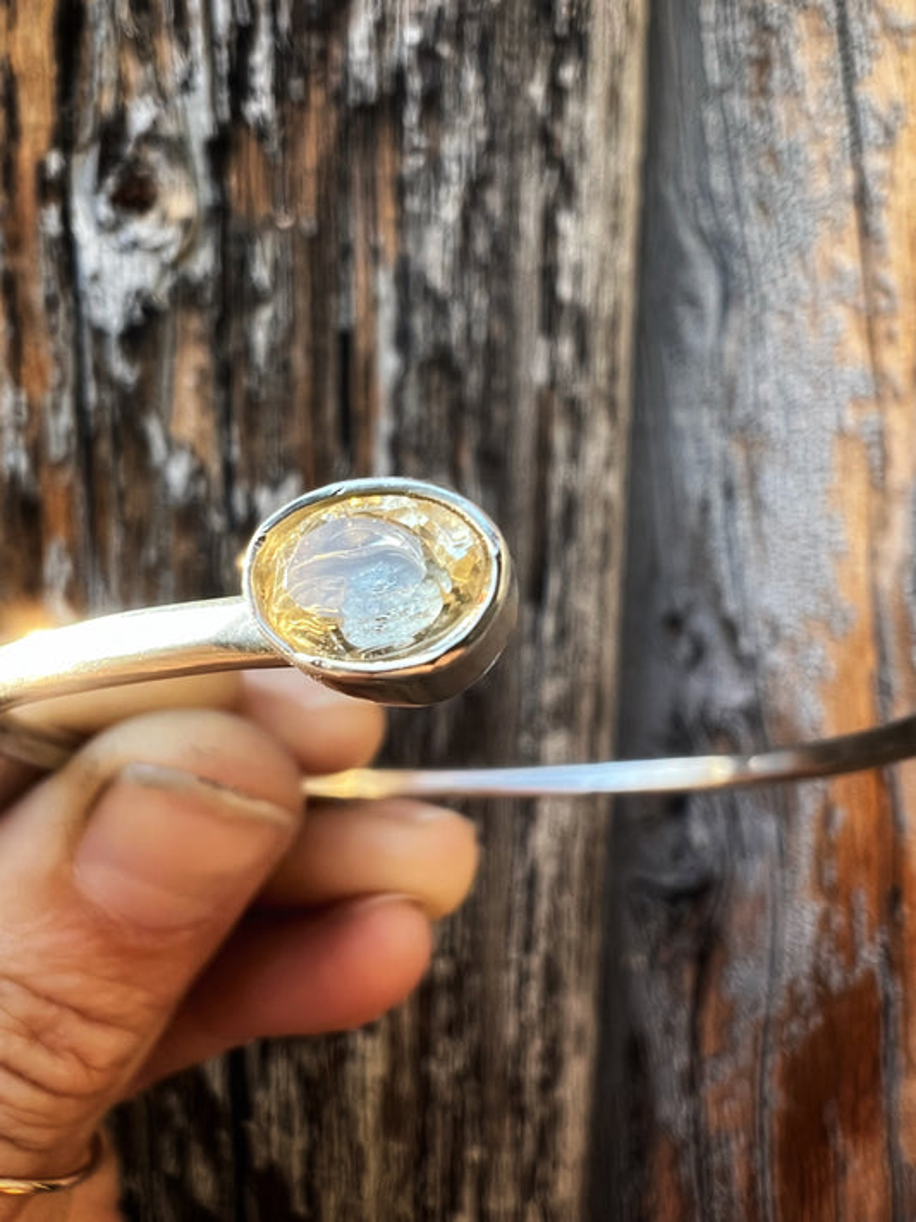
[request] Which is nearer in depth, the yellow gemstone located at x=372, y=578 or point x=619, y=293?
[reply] the yellow gemstone located at x=372, y=578
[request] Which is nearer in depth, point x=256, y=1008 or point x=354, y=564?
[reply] point x=354, y=564
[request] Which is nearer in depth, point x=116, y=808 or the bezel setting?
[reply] the bezel setting
